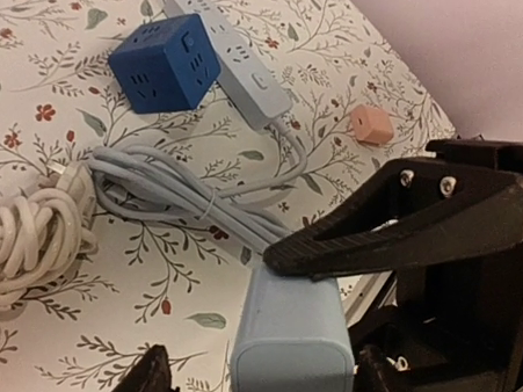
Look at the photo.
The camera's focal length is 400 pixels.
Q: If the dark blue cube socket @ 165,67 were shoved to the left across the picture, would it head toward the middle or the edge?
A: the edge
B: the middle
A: A: the edge
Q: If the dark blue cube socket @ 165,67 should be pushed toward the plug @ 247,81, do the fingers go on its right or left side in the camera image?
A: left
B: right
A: A: left
